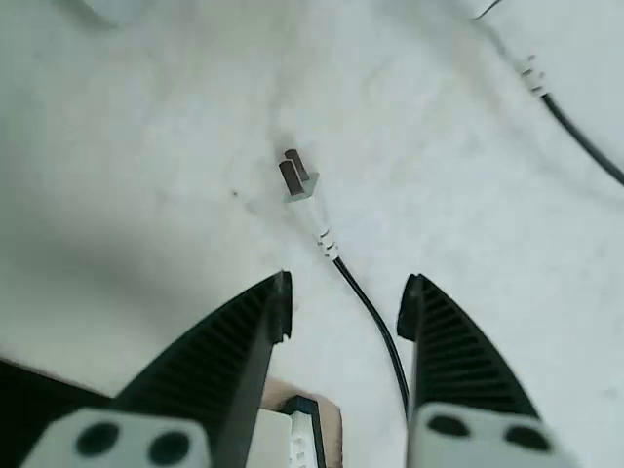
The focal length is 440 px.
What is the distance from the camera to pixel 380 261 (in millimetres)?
219

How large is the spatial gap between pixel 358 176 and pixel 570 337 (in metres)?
0.143

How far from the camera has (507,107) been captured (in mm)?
188

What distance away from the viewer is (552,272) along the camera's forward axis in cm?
21.7

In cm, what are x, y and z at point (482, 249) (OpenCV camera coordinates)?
(8.5, 1.0, 21.4)

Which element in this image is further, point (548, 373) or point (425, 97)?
point (548, 373)

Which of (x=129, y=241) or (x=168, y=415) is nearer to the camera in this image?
(x=168, y=415)

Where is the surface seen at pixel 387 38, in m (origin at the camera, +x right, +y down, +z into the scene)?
(0.033, -0.077, 0.180)

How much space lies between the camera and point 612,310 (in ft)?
0.735

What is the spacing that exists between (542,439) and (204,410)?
59 mm

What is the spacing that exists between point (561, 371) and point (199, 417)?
0.228 meters

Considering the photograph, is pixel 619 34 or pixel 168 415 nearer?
pixel 168 415

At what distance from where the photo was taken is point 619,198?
0.659ft

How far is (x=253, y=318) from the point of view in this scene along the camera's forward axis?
0.113 meters

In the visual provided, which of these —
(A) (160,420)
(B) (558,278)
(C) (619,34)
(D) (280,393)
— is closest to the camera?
(A) (160,420)

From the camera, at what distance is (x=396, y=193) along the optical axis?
0.205 metres

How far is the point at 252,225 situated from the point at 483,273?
0.381ft

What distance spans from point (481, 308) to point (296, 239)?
101 mm

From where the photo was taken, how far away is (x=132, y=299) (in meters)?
0.234

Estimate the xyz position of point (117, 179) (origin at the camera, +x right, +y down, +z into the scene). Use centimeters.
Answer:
(-8.9, -2.3, 20.8)

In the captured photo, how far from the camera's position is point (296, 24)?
179 millimetres

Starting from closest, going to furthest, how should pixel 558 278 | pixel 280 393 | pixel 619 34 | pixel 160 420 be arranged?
pixel 160 420
pixel 619 34
pixel 558 278
pixel 280 393

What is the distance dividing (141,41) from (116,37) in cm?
1.1
